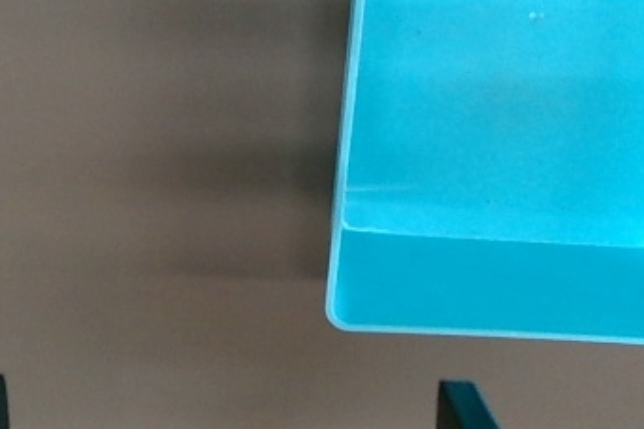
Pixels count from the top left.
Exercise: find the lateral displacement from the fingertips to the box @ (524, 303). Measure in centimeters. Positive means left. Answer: -15.5
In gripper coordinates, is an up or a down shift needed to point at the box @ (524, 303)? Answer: down
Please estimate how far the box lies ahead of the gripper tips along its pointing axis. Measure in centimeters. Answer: 24.7
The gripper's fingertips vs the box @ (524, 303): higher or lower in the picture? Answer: lower
